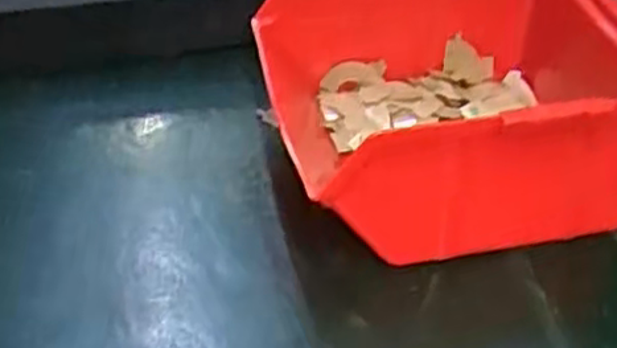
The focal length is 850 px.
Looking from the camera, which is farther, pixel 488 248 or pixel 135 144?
pixel 135 144

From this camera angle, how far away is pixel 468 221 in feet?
0.94

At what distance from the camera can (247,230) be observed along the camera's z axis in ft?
1.02

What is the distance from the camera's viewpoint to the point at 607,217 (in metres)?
0.30

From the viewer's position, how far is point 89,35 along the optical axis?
37.6cm

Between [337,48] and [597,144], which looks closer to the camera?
[597,144]

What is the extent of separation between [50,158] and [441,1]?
0.17 metres

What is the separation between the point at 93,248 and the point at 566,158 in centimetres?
16.4

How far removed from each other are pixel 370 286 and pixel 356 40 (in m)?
0.12

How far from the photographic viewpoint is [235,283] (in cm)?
29.3

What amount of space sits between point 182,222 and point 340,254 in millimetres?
59

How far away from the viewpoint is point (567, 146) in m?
0.27

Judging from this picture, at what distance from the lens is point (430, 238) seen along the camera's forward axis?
289mm

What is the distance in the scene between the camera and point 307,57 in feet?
1.23

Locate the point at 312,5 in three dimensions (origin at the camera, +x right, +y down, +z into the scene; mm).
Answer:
(2, -68, 344)

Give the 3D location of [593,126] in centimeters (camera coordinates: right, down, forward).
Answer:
(9.0, -1.5, 26.7)

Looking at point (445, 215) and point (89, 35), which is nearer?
point (445, 215)

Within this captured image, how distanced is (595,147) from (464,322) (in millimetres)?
72

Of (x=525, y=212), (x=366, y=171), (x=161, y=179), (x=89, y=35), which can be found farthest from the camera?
(x=89, y=35)

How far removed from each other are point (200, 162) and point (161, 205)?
0.03m

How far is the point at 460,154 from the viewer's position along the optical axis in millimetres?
263

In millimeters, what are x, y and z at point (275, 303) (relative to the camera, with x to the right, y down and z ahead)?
(-11, 44, 289)

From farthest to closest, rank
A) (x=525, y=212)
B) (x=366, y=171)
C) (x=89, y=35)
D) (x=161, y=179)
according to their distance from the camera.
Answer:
(x=89, y=35) → (x=161, y=179) → (x=525, y=212) → (x=366, y=171)
